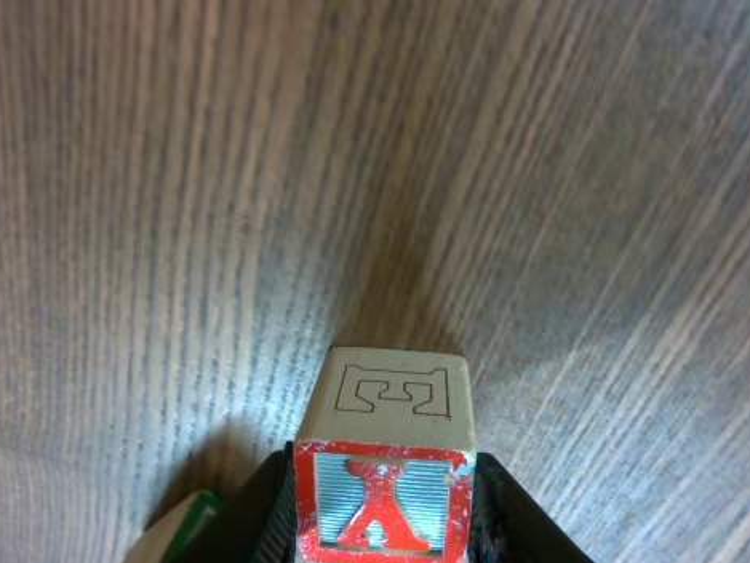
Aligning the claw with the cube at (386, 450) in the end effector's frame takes 0.1 centimetres right and 1.2 centimetres up.
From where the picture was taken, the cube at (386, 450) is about 8.4 centimetres away.
